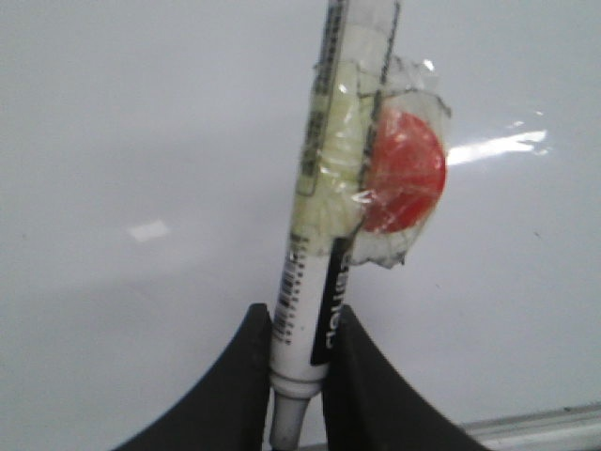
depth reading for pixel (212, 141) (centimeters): 20.3
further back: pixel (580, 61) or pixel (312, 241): pixel (580, 61)
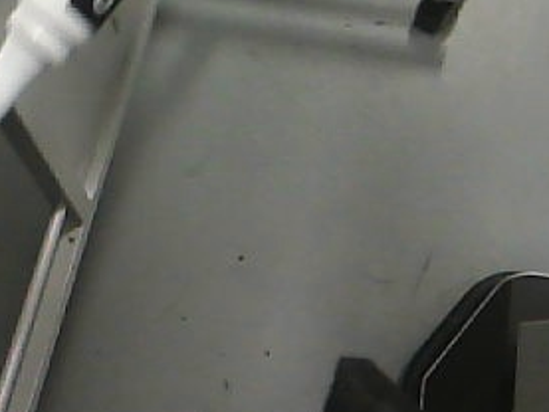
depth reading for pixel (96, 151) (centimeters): 72.6
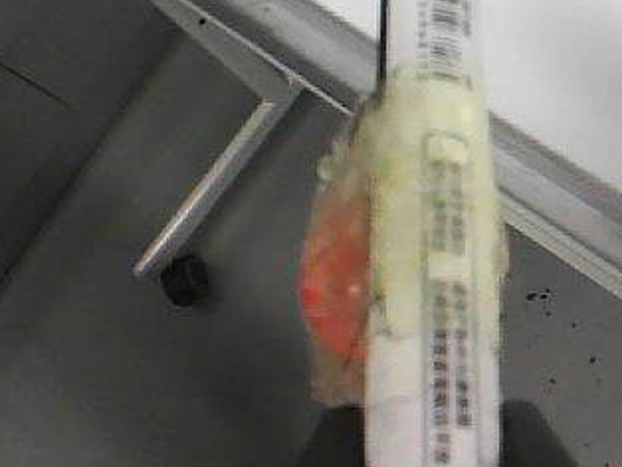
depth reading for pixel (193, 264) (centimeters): 129.2
